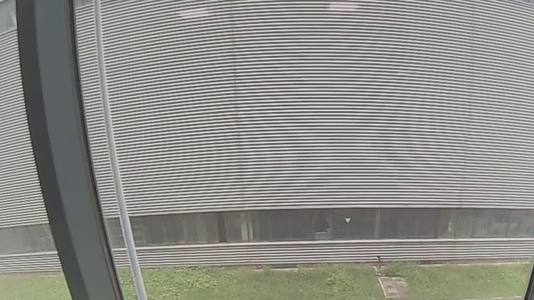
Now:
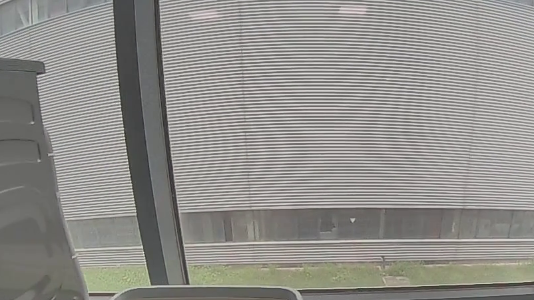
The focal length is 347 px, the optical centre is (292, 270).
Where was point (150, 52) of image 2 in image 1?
[63, 57]
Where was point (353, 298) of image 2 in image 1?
out of view
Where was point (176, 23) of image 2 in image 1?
[93, 23]
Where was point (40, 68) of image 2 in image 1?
out of view
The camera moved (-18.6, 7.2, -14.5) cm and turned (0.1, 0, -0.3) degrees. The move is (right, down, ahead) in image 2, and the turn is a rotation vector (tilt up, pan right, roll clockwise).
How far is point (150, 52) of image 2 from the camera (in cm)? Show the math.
Match in image 1: (63, 57)
Lens distortion: too large to triangulate
Estimated depth ≈ 86.3 cm
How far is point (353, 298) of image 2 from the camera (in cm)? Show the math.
Match in image 1: out of view, so can't triangulate
Estimated depth ≈ 122.2 cm
